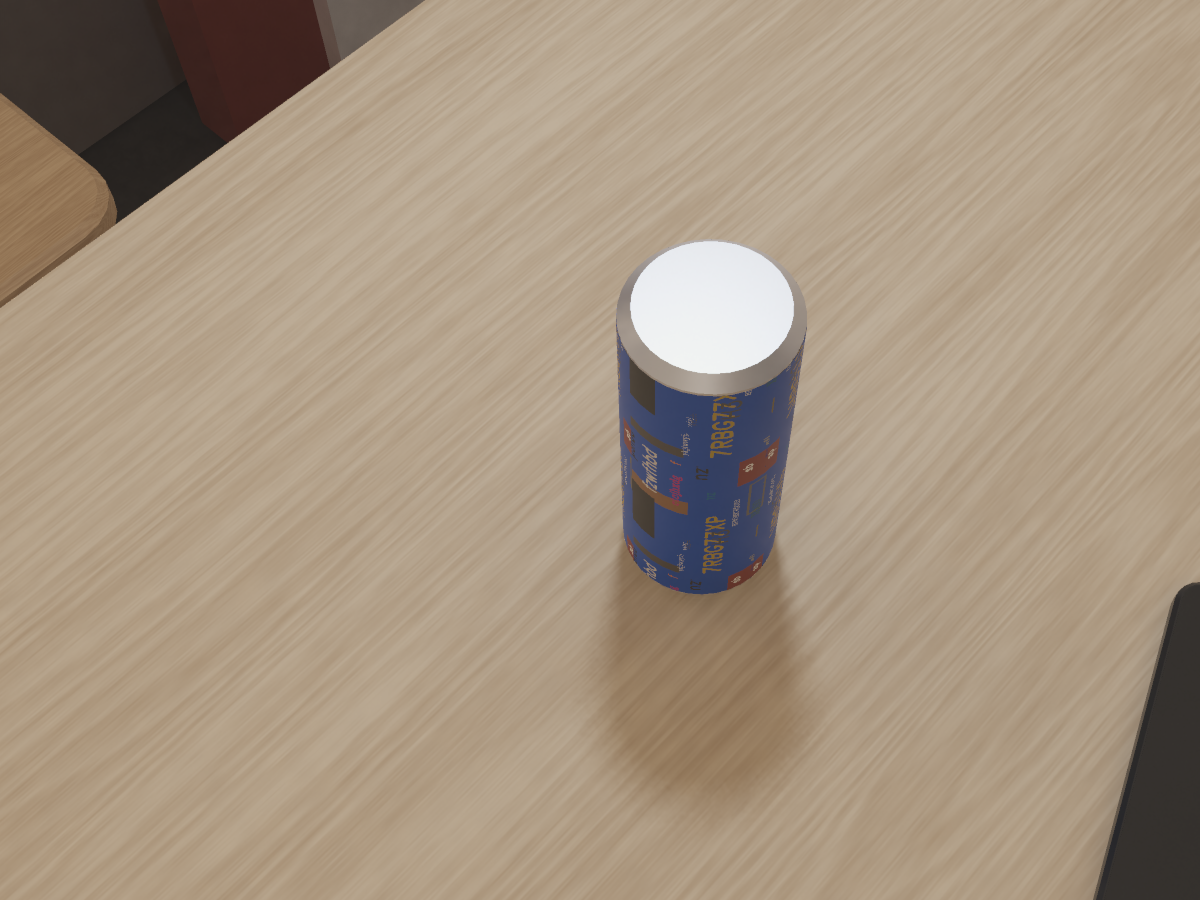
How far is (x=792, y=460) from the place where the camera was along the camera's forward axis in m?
0.545

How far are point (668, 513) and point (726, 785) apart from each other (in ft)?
0.299

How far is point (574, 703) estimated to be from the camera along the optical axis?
0.500m

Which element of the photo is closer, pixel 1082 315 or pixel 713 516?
pixel 713 516

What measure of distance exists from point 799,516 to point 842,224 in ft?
0.438

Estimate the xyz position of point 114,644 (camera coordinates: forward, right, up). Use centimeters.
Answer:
(51.5, -16.6, -6.6)

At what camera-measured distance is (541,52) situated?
0.652m

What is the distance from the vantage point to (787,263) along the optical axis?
59.0cm

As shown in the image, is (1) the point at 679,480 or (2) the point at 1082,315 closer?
(1) the point at 679,480

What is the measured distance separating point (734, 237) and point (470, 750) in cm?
23.1

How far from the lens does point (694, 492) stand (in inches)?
17.82

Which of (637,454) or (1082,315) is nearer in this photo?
(637,454)

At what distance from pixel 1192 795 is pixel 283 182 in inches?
16.14

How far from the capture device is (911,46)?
0.648 m

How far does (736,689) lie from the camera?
500 mm

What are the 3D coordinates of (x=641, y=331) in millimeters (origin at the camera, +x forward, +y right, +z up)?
(412, 11, 32)

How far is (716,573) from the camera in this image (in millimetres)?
500

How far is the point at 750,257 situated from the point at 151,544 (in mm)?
246

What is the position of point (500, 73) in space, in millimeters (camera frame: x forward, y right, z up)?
(647, -43, 161)

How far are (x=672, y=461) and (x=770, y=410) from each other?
1.38 inches

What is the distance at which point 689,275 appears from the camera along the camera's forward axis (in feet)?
1.382
